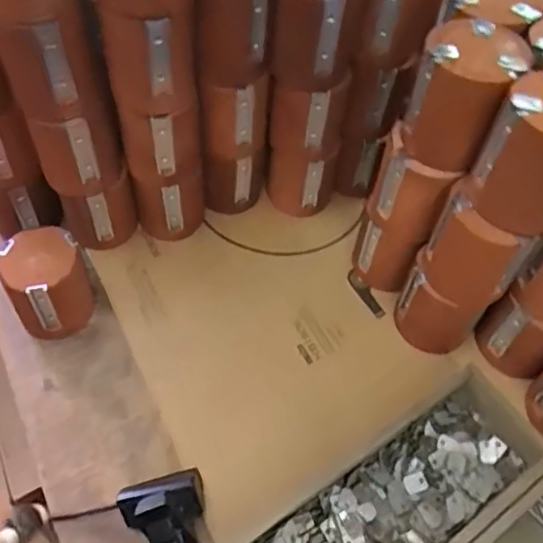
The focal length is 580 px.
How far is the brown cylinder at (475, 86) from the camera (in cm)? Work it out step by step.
Opposite edges: (495, 25), (414, 158)
Actual size ≈ 13.3 cm
Apparent size = √((495 - 414)² + (158 - 25)²) = 156 px
Distance = focal length × actual size / apparent size = 580 × 13.3 / 156 = 49.4 cm
